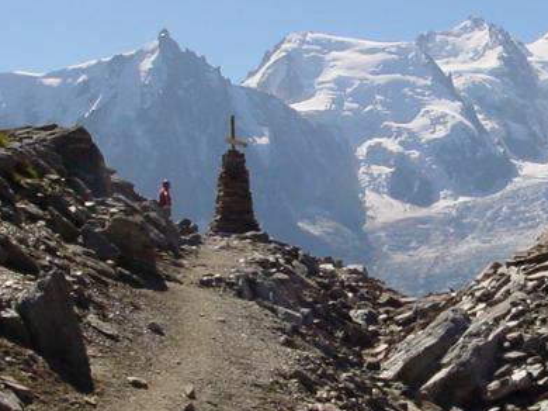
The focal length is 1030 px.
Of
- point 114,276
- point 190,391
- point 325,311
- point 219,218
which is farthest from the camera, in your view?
point 219,218

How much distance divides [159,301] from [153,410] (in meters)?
13.0

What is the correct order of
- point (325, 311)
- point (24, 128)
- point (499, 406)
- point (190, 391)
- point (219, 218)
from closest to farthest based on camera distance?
point (190, 391) < point (499, 406) < point (325, 311) < point (24, 128) < point (219, 218)

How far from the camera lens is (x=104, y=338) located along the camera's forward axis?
1157 inches

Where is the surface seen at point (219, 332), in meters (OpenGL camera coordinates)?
(-1.73, -4.15, -34.31)

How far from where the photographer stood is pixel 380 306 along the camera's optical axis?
52523mm

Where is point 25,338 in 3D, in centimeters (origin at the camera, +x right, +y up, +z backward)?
(-566, -305, -2471)

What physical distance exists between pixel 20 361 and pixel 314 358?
38.9ft

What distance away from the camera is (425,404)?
103 ft

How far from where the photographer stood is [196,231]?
6144 centimetres

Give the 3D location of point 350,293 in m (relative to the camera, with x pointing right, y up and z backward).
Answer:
(4.02, -4.60, -54.09)

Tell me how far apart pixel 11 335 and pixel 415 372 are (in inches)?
569

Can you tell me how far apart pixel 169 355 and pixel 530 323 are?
1179cm

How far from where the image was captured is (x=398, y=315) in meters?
47.6

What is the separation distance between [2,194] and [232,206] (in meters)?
32.4

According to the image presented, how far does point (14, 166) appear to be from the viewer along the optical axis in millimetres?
41884

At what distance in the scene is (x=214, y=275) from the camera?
45009 millimetres

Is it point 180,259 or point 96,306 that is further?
point 180,259

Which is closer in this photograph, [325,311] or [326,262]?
[325,311]

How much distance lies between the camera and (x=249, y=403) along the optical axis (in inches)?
1024

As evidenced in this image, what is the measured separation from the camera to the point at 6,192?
126 feet

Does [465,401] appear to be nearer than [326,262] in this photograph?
Yes

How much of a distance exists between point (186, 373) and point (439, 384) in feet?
27.9
